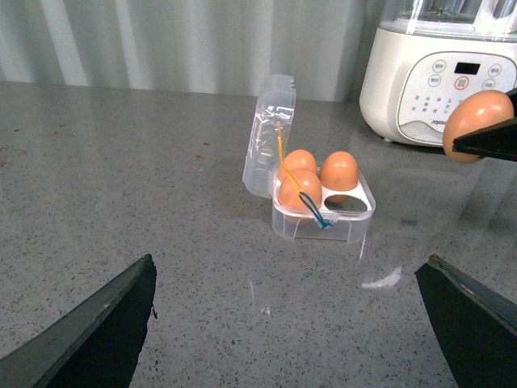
forward TCP travel left to the egg at <487, 108> ... 158 millimetres.
the egg at <487, 108> sideways correction ... Right by 160 millimetres.
